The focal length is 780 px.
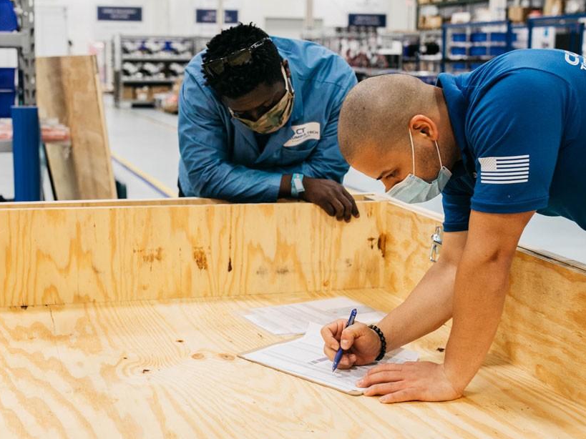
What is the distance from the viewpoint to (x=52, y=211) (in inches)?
81.8

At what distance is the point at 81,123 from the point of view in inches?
166

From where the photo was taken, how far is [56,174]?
17.1 ft

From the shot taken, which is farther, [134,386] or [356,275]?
[356,275]

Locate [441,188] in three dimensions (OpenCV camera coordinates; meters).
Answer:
(0.32, -0.07, 1.67)

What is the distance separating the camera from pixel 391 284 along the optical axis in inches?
93.5

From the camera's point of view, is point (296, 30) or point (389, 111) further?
point (296, 30)

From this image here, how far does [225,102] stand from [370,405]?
112 cm

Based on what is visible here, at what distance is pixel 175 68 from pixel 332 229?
17.4 metres

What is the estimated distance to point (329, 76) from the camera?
2654 millimetres

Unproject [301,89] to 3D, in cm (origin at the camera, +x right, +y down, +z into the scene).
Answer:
(3, -44, 261)

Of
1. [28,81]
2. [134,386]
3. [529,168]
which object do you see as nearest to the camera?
[529,168]

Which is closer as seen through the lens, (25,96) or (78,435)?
(78,435)

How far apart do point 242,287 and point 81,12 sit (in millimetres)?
20372

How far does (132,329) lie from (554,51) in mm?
1175

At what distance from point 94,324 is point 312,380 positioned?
2.11 feet

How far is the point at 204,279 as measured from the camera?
2.24m

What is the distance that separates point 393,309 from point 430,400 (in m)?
0.44

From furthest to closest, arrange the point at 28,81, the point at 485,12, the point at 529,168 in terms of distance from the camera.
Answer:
the point at 485,12 → the point at 28,81 → the point at 529,168

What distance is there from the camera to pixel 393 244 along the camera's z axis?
7.77 ft

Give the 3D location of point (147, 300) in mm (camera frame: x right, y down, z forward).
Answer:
(-410, 229, 2194)

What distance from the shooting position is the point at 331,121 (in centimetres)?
267

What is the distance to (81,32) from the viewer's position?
2102cm
